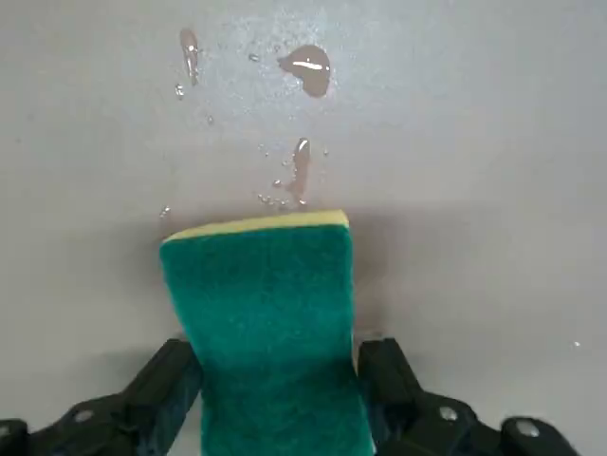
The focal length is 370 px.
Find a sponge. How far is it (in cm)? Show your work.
Location: (260, 287)
Edges: (193, 348), (351, 332)
Apparent span = √((351 − 193)² + (348 − 332)²) = 159 px
Physical span ≈ 5.8 cm
Depth = focal length × physical span ÷ apparent span = 370 × 5.8 ÷ 159 = 13.5 cm
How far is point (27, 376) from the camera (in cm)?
16.9
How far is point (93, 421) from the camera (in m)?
0.088
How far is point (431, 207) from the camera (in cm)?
15.5
